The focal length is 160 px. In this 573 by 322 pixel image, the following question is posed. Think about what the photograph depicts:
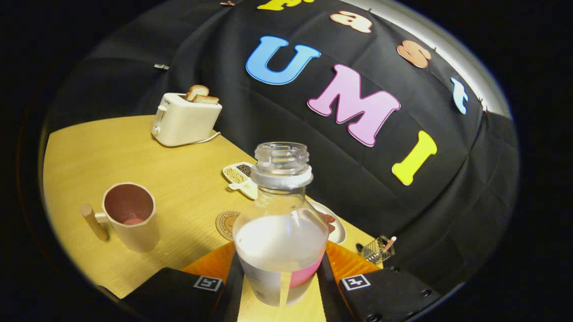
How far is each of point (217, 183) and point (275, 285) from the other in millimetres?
383

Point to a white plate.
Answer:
[339,230]

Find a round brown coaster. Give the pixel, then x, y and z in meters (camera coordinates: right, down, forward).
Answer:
[226,224], at (-0.121, 0.146, 0.295)

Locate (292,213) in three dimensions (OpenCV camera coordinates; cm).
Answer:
(0.3, 3.3, 8.6)

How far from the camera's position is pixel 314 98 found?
0.653 metres

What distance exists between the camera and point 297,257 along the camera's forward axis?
0.246 feet

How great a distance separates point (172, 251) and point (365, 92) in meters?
0.852

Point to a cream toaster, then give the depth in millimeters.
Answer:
[185, 119], 403 millimeters

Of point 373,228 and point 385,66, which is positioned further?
point 373,228

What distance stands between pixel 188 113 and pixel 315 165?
551mm

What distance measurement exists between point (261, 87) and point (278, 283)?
0.767 metres

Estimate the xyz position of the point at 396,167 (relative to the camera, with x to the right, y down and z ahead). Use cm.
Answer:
(51.7, 2.4, 65.8)

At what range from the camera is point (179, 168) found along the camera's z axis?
0.382 meters

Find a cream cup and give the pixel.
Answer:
[130,216]

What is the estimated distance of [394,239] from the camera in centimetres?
30.8

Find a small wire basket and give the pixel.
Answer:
(377,249)

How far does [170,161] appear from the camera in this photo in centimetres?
38.6

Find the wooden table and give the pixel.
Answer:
(107, 145)

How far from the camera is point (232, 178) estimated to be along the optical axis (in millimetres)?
454

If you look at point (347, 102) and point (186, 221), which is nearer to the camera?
point (186, 221)

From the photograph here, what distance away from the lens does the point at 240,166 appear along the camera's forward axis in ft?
1.777

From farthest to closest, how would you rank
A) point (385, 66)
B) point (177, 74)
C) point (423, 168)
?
point (177, 74), point (423, 168), point (385, 66)

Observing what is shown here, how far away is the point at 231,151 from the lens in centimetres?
64.8
